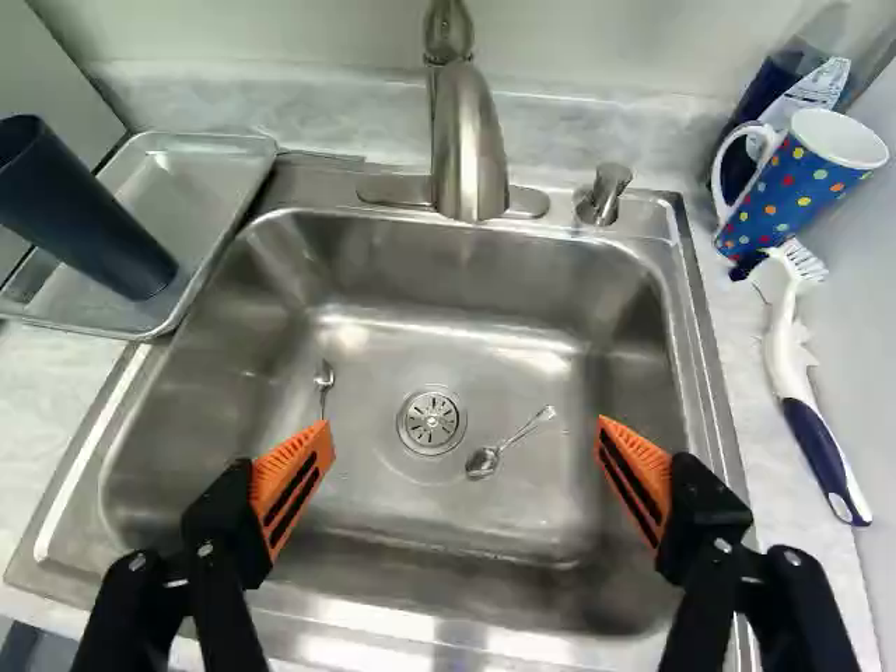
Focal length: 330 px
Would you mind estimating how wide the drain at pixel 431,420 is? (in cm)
Maybe 10.7 cm.
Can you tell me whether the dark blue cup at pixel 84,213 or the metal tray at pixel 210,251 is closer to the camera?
Looks like the dark blue cup.
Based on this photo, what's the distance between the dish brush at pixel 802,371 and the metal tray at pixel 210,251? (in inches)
About 25.2 in.
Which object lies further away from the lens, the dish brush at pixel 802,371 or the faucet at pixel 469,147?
The farther one is the dish brush.
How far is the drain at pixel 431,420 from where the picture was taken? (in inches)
Close to 20.7 in.
